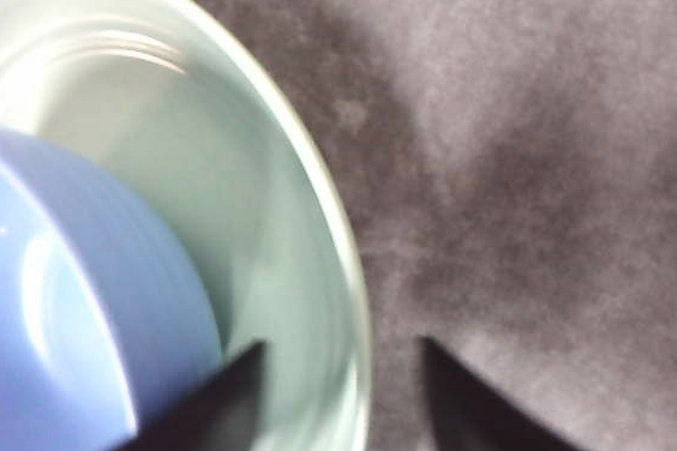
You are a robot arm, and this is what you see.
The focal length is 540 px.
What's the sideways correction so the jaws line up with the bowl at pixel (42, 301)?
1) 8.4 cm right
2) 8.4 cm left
2) 8.4 cm left
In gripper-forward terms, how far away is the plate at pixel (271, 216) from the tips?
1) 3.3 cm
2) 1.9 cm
2) 1.9 cm
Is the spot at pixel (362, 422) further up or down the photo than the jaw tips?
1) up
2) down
2) down
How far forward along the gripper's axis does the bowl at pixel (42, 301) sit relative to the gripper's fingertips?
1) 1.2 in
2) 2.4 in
1) 1.2 in
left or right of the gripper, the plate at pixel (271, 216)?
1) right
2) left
2) left
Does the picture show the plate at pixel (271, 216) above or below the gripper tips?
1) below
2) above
2) above
